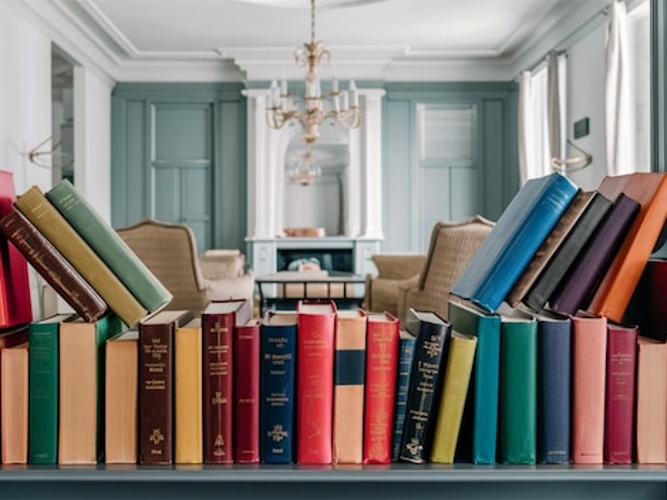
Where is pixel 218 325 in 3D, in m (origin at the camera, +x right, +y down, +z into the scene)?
(-0.17, 0.11, 1.08)

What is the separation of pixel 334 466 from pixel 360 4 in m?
5.34

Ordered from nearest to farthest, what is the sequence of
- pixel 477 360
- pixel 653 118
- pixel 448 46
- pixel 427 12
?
1. pixel 477 360
2. pixel 653 118
3. pixel 427 12
4. pixel 448 46

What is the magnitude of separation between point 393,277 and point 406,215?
262 centimetres

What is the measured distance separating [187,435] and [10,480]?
0.27m

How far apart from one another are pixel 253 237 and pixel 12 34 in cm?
317

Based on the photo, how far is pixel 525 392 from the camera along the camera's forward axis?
108cm

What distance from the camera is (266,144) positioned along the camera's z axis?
7609mm

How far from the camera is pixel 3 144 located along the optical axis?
4.82 meters

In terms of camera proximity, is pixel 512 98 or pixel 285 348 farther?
pixel 512 98

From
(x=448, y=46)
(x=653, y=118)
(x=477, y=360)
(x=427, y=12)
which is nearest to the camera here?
(x=477, y=360)

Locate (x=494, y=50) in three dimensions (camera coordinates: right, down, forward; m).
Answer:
(1.61, -2.00, 7.41)

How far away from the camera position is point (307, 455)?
1.10m

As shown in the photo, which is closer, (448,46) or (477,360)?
(477,360)

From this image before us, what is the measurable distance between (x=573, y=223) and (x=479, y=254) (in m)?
0.21

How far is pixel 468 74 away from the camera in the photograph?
7829 mm

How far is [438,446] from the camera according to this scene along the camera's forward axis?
3.60 feet

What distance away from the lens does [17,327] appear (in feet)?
4.20

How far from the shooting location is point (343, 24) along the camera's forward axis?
6516mm

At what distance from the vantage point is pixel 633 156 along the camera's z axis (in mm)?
4968

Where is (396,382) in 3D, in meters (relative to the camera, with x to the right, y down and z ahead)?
(0.09, 0.20, 1.11)

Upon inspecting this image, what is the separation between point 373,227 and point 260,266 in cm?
122

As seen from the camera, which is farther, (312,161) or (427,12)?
(312,161)
